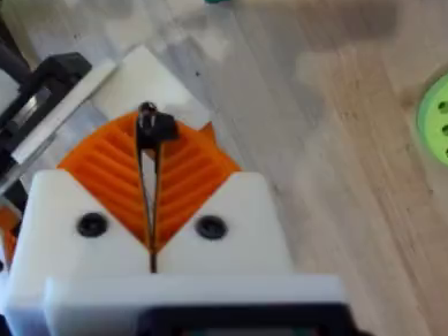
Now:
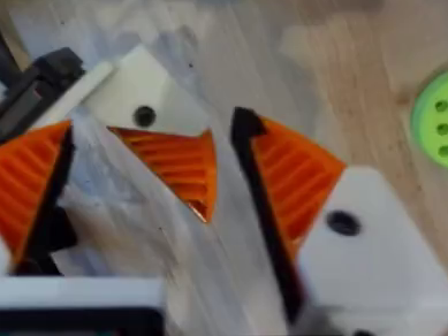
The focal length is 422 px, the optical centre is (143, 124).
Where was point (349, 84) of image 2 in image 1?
[352, 88]
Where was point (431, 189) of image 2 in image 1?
[442, 192]
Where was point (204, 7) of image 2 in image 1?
[208, 18]
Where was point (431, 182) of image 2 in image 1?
[441, 185]
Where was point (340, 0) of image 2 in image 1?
[338, 7]
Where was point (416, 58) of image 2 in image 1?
[417, 60]
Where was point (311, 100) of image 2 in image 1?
[315, 105]
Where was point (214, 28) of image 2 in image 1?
[218, 37]
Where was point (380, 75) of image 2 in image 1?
[382, 78]
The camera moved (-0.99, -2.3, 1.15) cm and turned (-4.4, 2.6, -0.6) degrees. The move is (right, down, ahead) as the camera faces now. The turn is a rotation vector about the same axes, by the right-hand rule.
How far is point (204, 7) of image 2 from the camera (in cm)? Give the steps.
Same point in image 1: (208, 18)
Lens distortion: small
Corrected for the turn = (208, 18) rotated by (4.4, -2.6, 0.6) degrees = (191, -16)
Shift in y = -16 - 7 = -23 px
Pixels from centre = -16 - 124 = -140 px
Depth = (focal length × move down - pixels from centre × move ahead) / shift = (422 × (-2.3) - (-140) × 1.15) / (-23) = (-970.6 - (-161)) / (-23) = -809.6 / (-23) = 35.2 cm
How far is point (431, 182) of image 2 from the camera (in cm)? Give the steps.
Same point in image 1: (441, 185)
Lens distortion: small
Corrected for the turn = (441, 185) rotated by (4.4, -2.6, 0.6) degrees = (410, 154)
Shift in y = 154 - 182 = -28 px
Pixels from centre = 154 - 124 = 30 px
Depth = (focal length × move down - pixels from centre × move ahead) / shift = (422 × (-2.3) - 30 × 1.15) / (-28) = (-970.6 - 34.5) / (-28) = -1005.1 / (-28) = 35.9 cm
